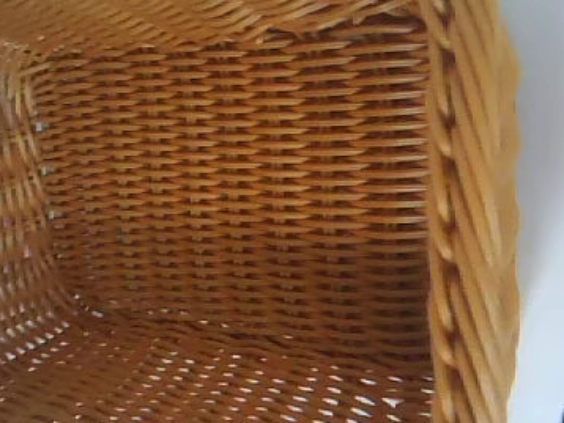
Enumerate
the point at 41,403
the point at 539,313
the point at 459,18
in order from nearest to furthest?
the point at 459,18 < the point at 539,313 < the point at 41,403

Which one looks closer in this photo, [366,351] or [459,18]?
[459,18]

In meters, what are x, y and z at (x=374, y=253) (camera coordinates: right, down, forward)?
(0.033, 0.015, 0.290)

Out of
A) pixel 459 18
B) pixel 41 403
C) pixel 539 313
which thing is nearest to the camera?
pixel 459 18

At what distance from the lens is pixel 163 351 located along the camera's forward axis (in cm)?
33.9

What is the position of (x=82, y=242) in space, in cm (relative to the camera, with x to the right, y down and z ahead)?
(-9.4, 1.5, 37.9)

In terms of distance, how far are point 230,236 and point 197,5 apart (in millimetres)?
95

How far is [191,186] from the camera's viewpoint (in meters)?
0.334

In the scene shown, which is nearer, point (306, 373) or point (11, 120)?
point (306, 373)

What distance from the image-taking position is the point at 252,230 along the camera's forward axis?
1.048 ft

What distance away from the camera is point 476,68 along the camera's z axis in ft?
0.564

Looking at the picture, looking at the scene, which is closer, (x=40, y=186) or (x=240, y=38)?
(x=240, y=38)

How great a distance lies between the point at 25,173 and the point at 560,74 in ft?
0.807

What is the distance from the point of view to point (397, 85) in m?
0.275

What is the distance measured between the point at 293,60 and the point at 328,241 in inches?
2.65

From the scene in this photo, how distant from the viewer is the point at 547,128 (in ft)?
0.837

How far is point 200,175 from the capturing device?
332 mm

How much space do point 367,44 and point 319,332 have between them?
109mm

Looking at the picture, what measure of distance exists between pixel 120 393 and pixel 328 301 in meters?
0.091

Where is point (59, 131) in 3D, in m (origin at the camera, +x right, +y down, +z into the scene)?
(-0.103, -0.037, 0.375)

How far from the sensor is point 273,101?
0.304 meters

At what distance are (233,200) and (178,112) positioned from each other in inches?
1.75

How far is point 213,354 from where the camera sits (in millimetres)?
329
